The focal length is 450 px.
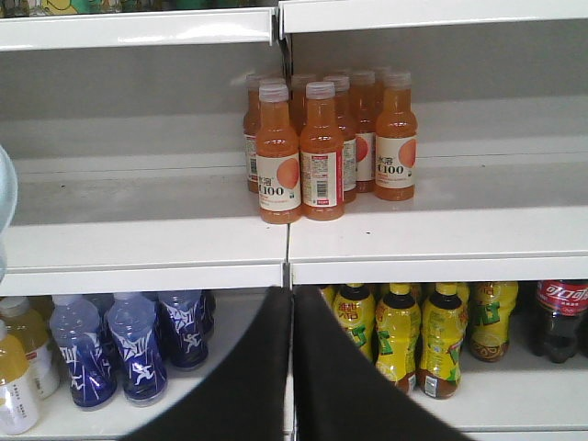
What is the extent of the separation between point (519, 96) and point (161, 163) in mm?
678

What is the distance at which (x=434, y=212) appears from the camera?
27.56 inches

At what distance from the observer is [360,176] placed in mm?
769

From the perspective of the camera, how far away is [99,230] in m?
0.69

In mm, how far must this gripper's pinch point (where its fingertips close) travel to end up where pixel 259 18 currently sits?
418

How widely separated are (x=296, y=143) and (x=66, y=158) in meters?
0.51

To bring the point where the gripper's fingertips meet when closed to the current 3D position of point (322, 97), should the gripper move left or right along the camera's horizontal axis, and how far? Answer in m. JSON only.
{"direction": "right", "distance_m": 0.036}

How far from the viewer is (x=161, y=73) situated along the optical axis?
0.84m

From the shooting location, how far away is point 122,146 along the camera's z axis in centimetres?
88.8

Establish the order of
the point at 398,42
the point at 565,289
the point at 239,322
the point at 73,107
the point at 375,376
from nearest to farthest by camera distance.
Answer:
the point at 375,376 < the point at 565,289 < the point at 398,42 < the point at 73,107 < the point at 239,322

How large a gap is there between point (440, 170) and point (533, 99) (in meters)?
0.20

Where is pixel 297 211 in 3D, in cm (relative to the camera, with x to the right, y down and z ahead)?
(0.3, 0.3, 68.8)

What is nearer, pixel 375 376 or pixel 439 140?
pixel 375 376

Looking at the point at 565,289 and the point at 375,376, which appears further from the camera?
the point at 565,289

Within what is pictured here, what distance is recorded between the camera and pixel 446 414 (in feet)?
2.37

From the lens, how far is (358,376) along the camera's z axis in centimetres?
7.8

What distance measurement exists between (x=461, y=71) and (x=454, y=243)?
1.227ft

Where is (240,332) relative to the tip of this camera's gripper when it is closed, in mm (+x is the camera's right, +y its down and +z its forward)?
(-111, 217, 809)

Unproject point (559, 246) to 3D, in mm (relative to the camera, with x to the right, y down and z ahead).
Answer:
(336, 47, 592)

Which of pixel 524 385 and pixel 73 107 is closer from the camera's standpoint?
pixel 524 385

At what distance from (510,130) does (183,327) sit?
27.33 inches

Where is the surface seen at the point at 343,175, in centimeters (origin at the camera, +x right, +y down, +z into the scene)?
(7.1, -5.2, 68.3)

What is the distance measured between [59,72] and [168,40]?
1.589ft

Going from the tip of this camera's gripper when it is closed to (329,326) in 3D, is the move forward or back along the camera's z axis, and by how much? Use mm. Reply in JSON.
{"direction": "back", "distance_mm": 25}

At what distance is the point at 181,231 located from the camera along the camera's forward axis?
0.68 metres

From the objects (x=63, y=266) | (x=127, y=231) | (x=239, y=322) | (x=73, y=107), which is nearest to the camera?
(x=63, y=266)

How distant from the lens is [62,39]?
0.47 meters
